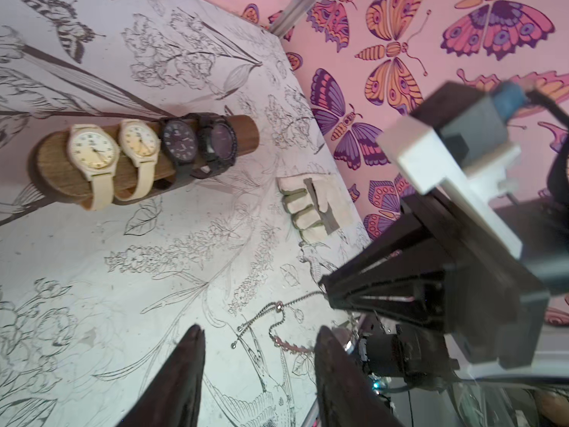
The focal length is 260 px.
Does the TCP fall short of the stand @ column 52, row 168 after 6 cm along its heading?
yes
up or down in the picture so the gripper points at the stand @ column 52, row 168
I'd say up.
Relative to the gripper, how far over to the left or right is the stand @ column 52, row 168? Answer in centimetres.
Roughly 14.1 cm to the left for the stand @ column 52, row 168.
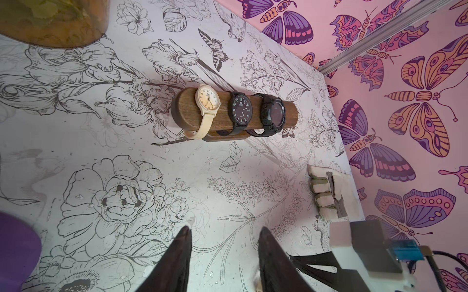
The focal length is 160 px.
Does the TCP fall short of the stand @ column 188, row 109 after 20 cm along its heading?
no
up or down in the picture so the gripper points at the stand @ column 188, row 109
I'd say up.
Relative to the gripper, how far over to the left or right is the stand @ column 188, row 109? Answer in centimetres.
Roughly 4.4 cm to the left for the stand @ column 188, row 109.
